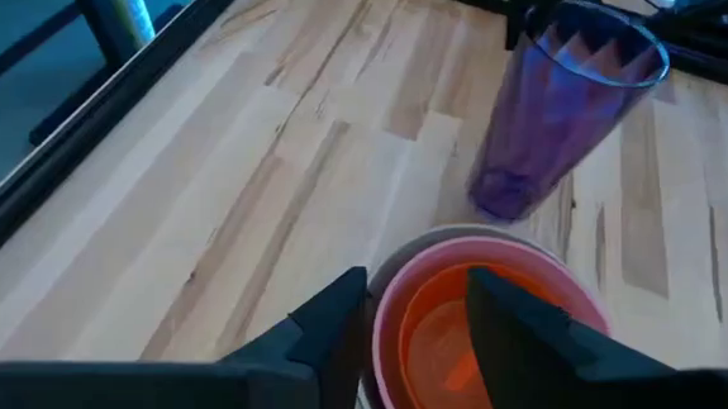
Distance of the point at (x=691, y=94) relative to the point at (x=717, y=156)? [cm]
10.9 centimetres

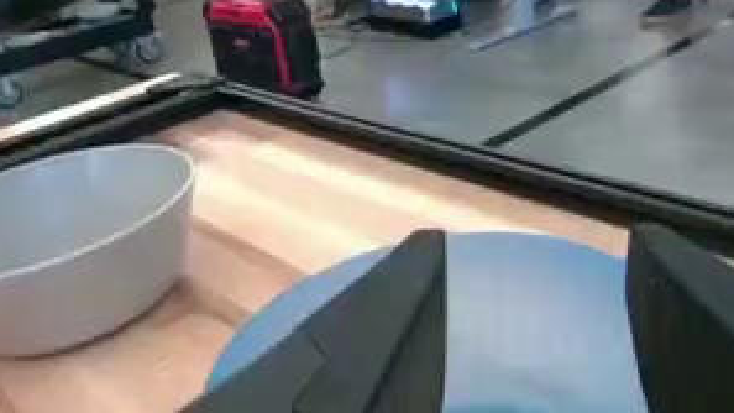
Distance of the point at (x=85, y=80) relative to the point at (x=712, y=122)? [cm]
259.1 centimetres

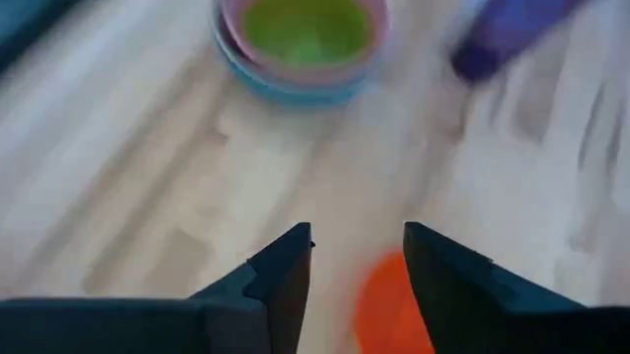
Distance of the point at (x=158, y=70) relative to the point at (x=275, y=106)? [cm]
12.7 centimetres

